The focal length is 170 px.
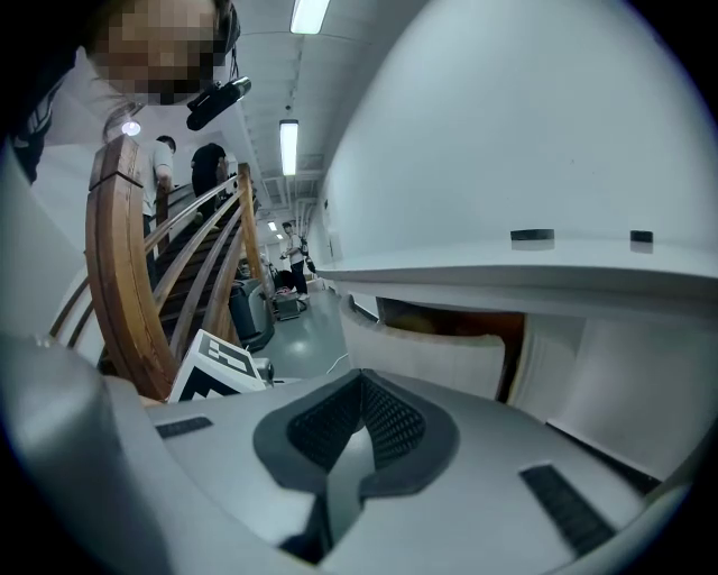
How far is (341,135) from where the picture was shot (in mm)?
1608

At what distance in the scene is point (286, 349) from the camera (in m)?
1.553

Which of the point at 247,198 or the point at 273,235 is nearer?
the point at 247,198

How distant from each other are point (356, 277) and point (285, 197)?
4201mm

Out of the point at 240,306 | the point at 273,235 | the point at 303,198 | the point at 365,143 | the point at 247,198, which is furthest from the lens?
the point at 273,235

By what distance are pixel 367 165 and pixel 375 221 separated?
1.679 ft

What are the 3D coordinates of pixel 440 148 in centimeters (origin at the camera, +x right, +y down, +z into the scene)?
(37.3, -66.1, 63.0)

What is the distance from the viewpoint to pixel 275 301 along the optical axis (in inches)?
95.00

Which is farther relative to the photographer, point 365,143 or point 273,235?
point 273,235

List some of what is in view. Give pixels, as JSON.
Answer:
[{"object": "drawer", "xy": [431, 363]}, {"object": "railing", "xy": [118, 281]}]

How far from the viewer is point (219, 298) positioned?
1.074 meters

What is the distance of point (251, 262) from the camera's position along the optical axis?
2.021 m

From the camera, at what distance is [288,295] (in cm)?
244.3

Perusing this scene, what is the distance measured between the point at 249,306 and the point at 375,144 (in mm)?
1800

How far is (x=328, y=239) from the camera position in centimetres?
341.1

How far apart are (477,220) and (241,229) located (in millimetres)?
2464

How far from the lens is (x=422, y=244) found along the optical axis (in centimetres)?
95.1

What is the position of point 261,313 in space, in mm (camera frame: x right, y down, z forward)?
(-1088, 283, 1679)
